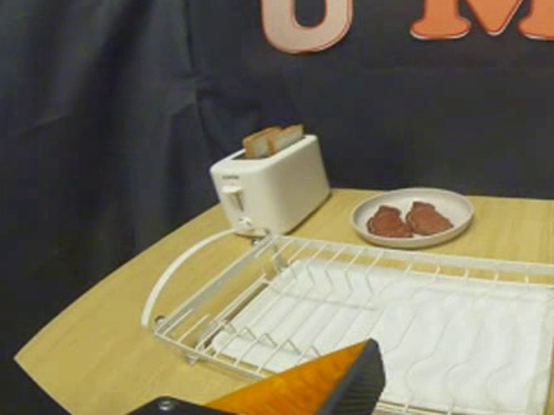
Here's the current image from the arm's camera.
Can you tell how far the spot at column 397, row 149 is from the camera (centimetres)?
82.5 cm
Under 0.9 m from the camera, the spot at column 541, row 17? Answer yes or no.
Yes
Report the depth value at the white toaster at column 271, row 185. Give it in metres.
0.655 m
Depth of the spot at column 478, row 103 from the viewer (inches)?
26.5 in
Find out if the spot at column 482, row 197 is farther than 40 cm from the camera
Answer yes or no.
Yes
